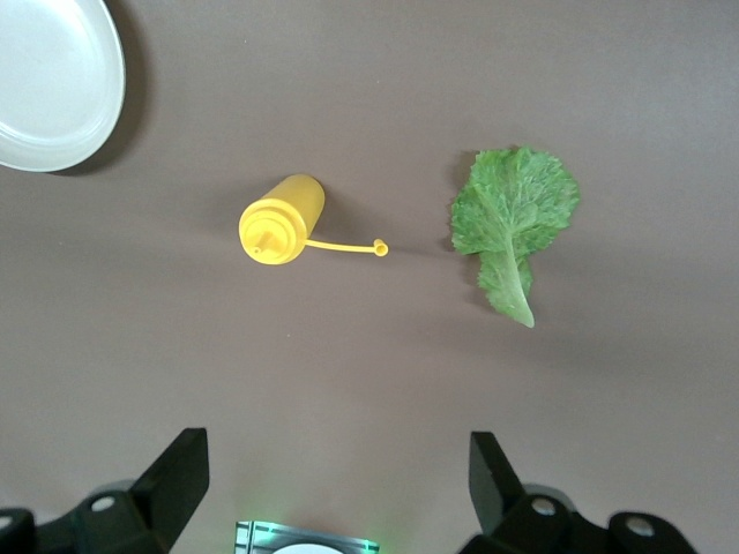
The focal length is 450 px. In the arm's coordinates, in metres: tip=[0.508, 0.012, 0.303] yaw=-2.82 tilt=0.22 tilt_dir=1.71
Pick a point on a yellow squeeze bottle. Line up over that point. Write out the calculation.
Yellow squeeze bottle: at (275, 225)
Spot straight below the gripper: (371, 237)
Gap right in the image ≈ -0.058 m
Gap up in the image ≈ 0.047 m
Image right, in the arm's axes = (cos(yaw), sin(yaw)) = (cos(-2.82), sin(-2.82)) = (-0.949, -0.316)
Image up, in the arm's axes = (-sin(yaw), cos(yaw)) = (0.316, -0.949)
Move = gap right * image right + gap up * image up = -0.058 * (-0.949, -0.316) + 0.047 * (0.316, -0.949) = (0.070, -0.026) m
Goal = tip + move = (0.508, 0.012) + (0.070, -0.026) = (0.578, -0.014) m
Distance to move = sqrt(0.070^2 + (-0.026)^2) = 0.075 m
Already lined up (within 0.02 m)? 0.075 >= 0.02, so no
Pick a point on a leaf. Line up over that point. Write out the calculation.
Leaf: at (520, 196)
Spot straight below the gripper: (371, 237)
Gap right in the image ≈ 0.141 m
Gap up in the image ≈ 0.045 m
Image right, in the arm's axes = (cos(yaw), sin(yaw)) = (cos(-2.82), sin(-2.82)) = (-0.949, -0.316)
Image up, in the arm's axes = (-sin(yaw), cos(yaw)) = (0.316, -0.949)
Move = gap right * image right + gap up * image up = 0.141 * (-0.949, -0.316) + 0.045 * (0.316, -0.949) = (-0.120, -0.087) m
Goal = tip + move = (0.508, 0.012) + (-0.120, -0.087) = (0.388, -0.075) m
Distance to move = sqrt((-0.120)^2 + (-0.087)^2) = 0.148 m
Already lined up (within 0.02 m)? 0.148 >= 0.02, so no
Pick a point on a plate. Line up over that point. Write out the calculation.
Plate: at (62, 69)
Spot straight below the gripper: (371, 237)
Gap right in the image ≈ -0.280 m
Gap up in the image ≈ 0.161 m
Image right, in the arm's axes = (cos(yaw), sin(yaw)) = (cos(-2.82), sin(-2.82)) = (-0.949, -0.316)
Image up, in the arm's axes = (-sin(yaw), cos(yaw)) = (0.316, -0.949)
Move = gap right * image right + gap up * image up = -0.280 * (-0.949, -0.316) + 0.161 * (0.316, -0.949) = (0.317, -0.064) m
Goal = tip + move = (0.508, 0.012) + (0.317, -0.064) = (0.825, -0.052) m
Distance to move = sqrt(0.317^2 + (-0.064)^2) = 0.323 m
Already lined up (within 0.02 m)? 0.323 >= 0.02, so no
